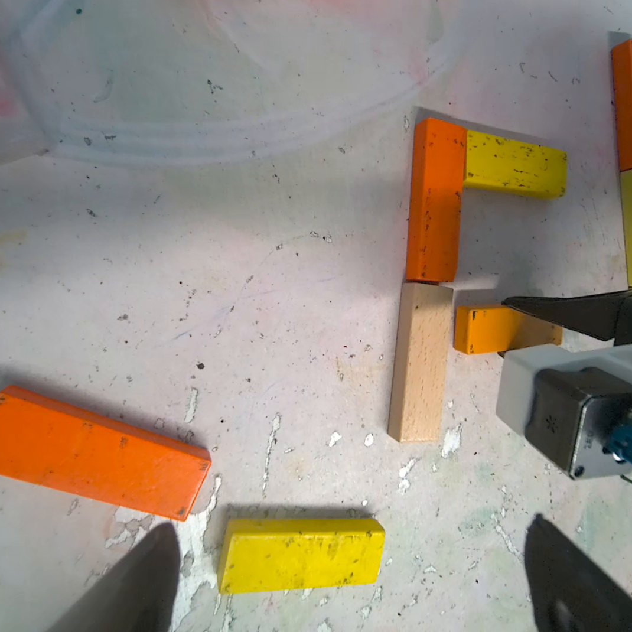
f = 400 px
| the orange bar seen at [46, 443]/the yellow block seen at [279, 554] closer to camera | The orange bar. |
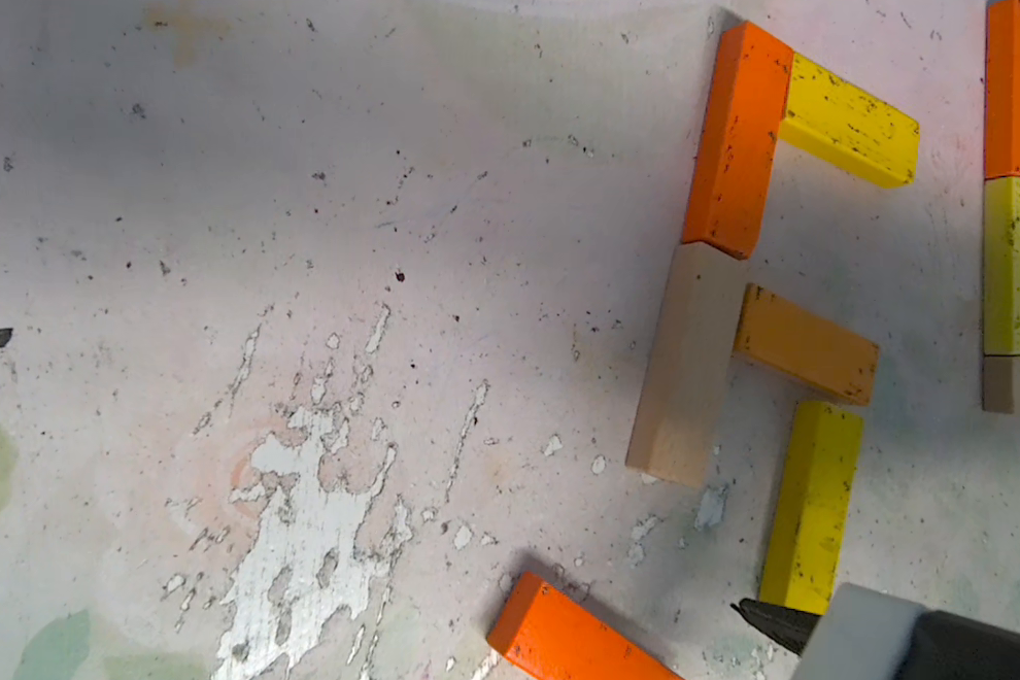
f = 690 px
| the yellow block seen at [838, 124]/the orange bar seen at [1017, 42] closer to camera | The yellow block. |
